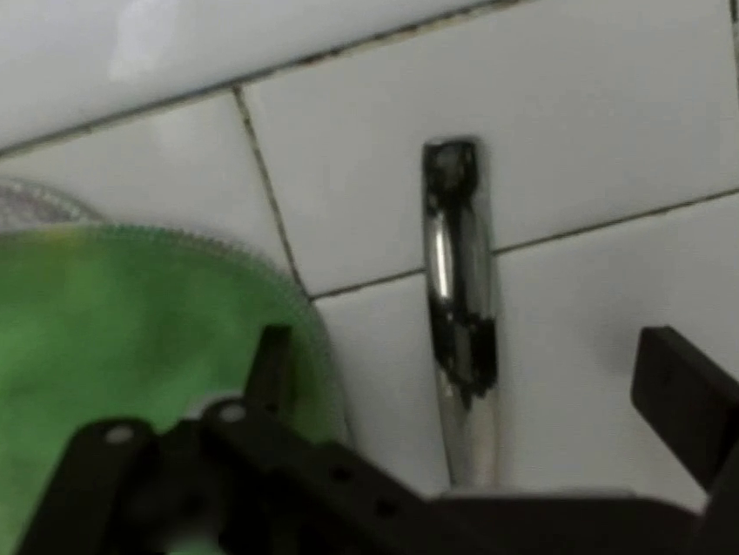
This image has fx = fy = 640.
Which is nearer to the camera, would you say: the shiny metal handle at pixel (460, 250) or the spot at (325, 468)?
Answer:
Pretty sure it's the spot at (325, 468).
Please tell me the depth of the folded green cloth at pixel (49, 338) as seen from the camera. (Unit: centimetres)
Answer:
It's roughly 15.1 cm from the lens.
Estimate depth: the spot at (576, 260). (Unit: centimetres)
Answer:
The camera is 16.0 cm from the spot at (576, 260).
